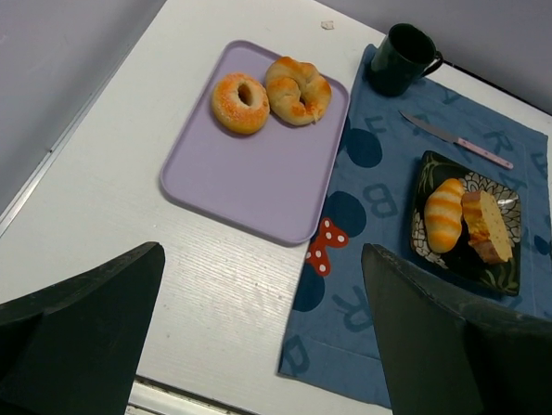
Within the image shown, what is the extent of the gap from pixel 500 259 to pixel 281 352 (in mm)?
347

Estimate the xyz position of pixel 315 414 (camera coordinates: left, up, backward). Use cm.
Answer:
(-4.6, -24.0, -41.8)

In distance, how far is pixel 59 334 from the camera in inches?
3.22

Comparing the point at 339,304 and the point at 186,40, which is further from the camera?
the point at 186,40

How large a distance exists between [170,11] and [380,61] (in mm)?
359

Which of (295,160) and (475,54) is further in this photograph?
(475,54)

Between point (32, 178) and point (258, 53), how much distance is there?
385 millimetres

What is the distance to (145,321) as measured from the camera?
131 millimetres

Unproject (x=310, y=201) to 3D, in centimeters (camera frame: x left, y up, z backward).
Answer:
(-4.9, 0.9, -52.2)

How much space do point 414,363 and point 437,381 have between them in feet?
0.047

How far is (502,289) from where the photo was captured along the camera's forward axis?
531 mm

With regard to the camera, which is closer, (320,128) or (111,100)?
(111,100)

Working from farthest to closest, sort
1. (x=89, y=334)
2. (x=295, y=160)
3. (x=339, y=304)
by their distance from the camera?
(x=295, y=160)
(x=339, y=304)
(x=89, y=334)

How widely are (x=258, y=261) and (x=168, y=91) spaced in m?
0.282

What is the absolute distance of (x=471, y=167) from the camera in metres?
0.637

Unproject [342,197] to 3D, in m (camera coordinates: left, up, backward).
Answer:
(-0.099, 0.015, -0.540)

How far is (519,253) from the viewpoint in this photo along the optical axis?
22.15 inches

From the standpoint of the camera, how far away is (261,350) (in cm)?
43.0

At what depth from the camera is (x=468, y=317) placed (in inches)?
2.86

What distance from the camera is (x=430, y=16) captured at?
68.1 cm

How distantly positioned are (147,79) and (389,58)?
383mm

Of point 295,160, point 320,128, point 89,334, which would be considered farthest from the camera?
point 320,128

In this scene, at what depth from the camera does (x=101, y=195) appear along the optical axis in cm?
44.9
